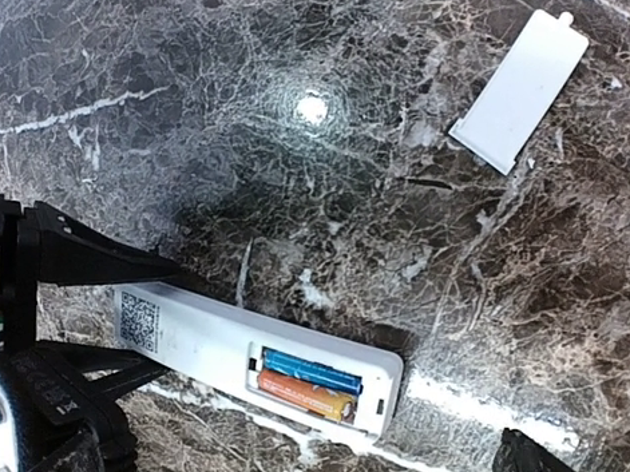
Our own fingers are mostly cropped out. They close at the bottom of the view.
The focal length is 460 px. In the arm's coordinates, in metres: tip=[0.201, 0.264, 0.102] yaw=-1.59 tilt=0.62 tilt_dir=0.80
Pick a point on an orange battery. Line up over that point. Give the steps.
Orange battery: pixel (337, 405)
Where the gripper would land: (395, 364)
Gap right in the picture ≈ -0.020 m
Gap up in the picture ≈ -0.017 m
Picture right, in the arm's axes = (cos(yaw), sin(yaw)) = (cos(-1.59), sin(-1.59)) = (-0.019, -1.000)
Picture up, in the arm's axes = (-sin(yaw), cos(yaw)) = (1.000, -0.019)
Move = gap right × picture right + gap up × picture up = -0.020 × (-0.019, -1.000) + (-0.017) × (1.000, -0.019) = (-0.017, 0.020) m
New position = tip + move = (0.201, 0.264) + (-0.017, 0.020) = (0.184, 0.284) m
Length of the move = √((-0.017)² + 0.020²) = 0.026 m
Lined up already (within 0.02 m)? 0.026 ≥ 0.02, so no
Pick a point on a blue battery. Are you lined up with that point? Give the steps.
Blue battery: pixel (313, 372)
Where the gripper would land: (395, 364)
Gap right in the picture ≈ -0.032 m
Gap up in the picture ≈ -0.007 m
Picture right, in the arm's axes = (cos(yaw), sin(yaw)) = (cos(-1.59), sin(-1.59)) = (-0.019, -1.000)
Picture up, in the arm's axes = (-sin(yaw), cos(yaw)) = (1.000, -0.019)
Move = gap right × picture right + gap up × picture up = -0.032 × (-0.019, -1.000) + (-0.007) × (1.000, -0.019) = (-0.006, 0.032) m
New position = tip + move = (0.201, 0.264) + (-0.006, 0.032) = (0.195, 0.296) m
Length of the move = √((-0.006)² + 0.032²) = 0.033 m
Lined up (within 0.02 m)? 0.033 ≥ 0.02, so no
